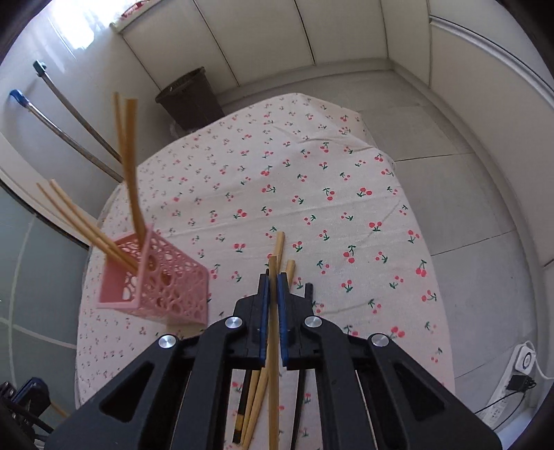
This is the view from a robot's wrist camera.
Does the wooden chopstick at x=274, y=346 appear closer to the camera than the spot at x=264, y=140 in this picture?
yep
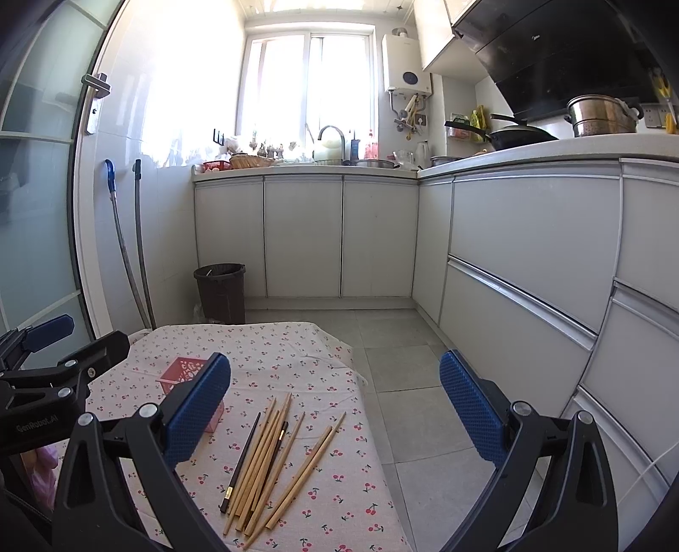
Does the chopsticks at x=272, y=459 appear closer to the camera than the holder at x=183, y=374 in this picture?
yep
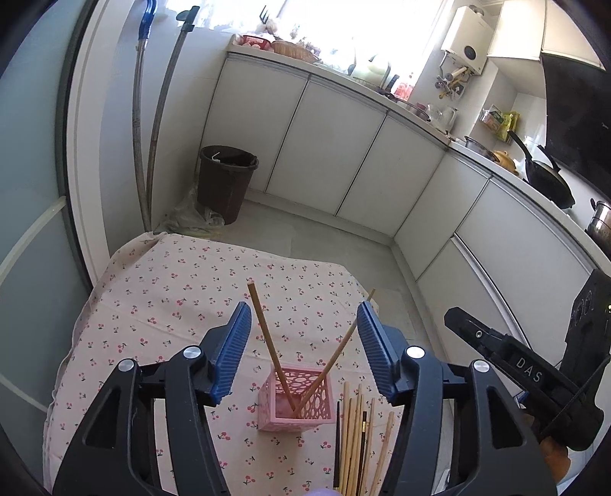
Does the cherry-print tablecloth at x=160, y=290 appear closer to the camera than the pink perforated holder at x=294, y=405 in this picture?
nope
